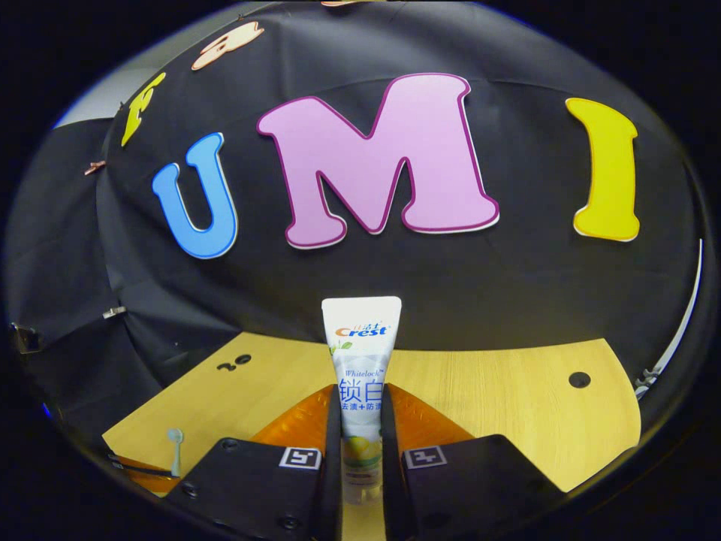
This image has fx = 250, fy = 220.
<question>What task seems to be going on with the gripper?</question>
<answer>Picking up a toothpaste tube</answer>
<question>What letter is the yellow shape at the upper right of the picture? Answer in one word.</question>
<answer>I</answer>
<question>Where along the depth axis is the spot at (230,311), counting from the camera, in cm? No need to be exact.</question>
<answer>64</answer>
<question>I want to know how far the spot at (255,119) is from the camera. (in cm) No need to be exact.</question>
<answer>33</answer>
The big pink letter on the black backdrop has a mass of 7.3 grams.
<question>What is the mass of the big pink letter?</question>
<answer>7.3 grams</answer>
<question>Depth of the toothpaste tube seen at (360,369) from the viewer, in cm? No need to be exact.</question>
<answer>12</answer>
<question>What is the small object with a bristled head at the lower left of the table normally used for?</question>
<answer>Brushing teeth</answer>
